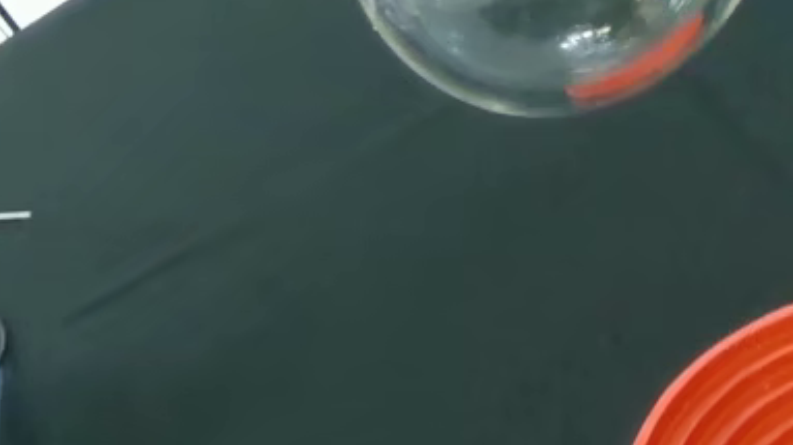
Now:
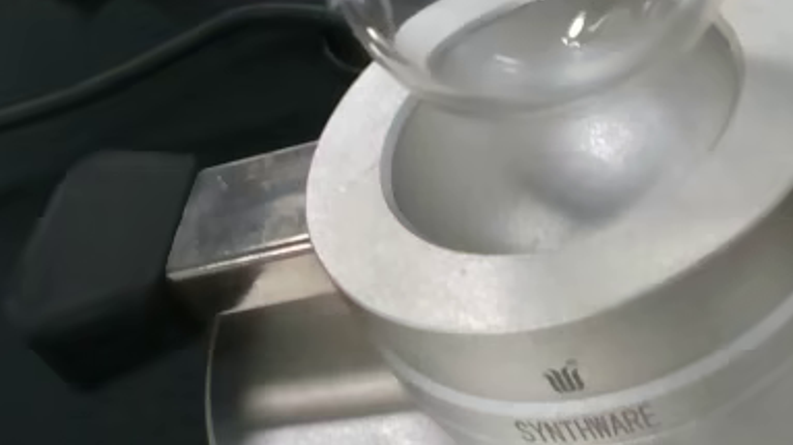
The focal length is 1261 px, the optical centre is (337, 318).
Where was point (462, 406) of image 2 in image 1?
out of view
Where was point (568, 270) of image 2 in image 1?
out of view
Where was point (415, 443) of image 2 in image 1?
out of view
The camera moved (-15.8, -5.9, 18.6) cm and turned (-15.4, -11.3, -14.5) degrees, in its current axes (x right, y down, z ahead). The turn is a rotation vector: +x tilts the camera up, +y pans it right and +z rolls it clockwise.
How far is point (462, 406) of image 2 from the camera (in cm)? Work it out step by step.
Match in image 1: out of view, so can't triangulate
Depth ~ 17.6 cm
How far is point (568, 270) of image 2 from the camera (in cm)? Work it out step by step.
Match in image 1: out of view, so can't triangulate
Depth ~ 15.8 cm
